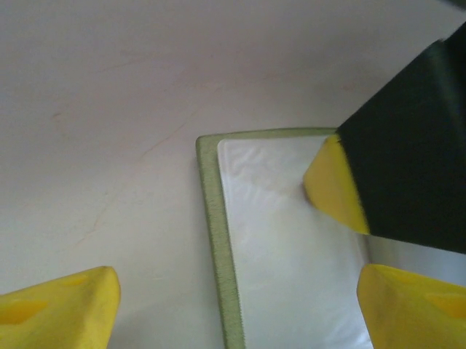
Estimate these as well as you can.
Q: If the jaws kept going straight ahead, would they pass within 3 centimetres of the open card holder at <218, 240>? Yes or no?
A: Yes.
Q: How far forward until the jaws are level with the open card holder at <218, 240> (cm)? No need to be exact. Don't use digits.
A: Four centimetres.
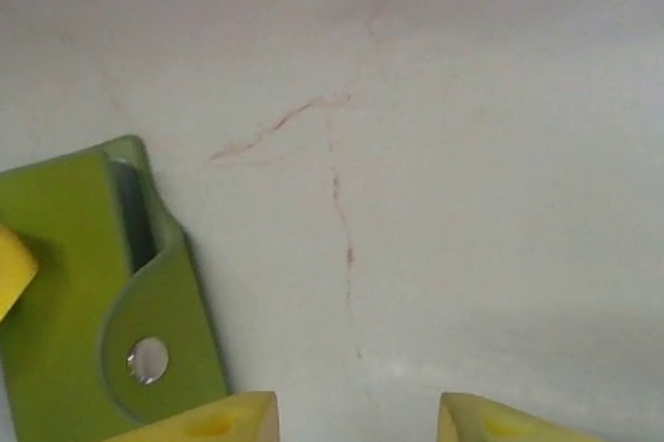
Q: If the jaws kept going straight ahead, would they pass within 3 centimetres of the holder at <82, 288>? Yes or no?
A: No.
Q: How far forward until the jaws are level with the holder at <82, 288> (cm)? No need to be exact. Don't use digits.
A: Eight centimetres.
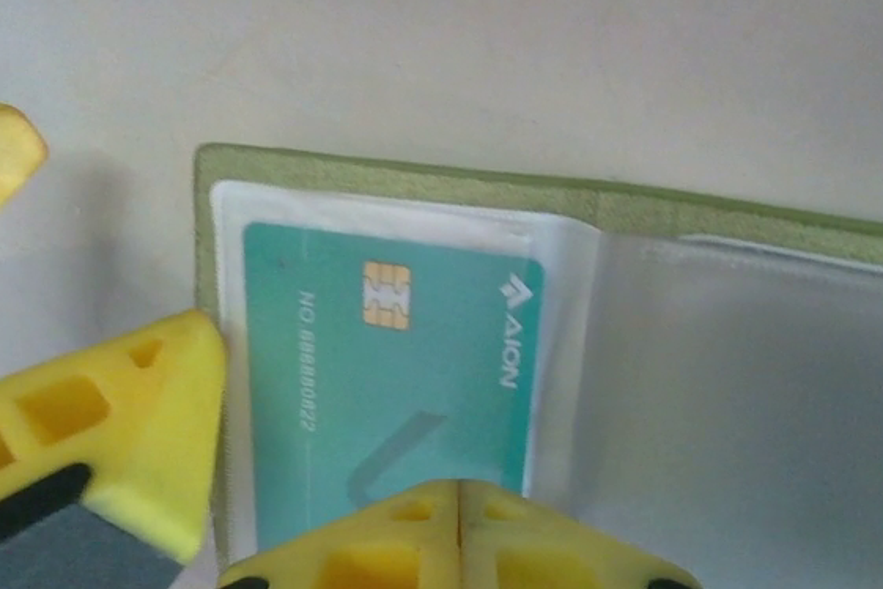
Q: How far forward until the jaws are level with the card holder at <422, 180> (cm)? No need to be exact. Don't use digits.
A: Four centimetres.
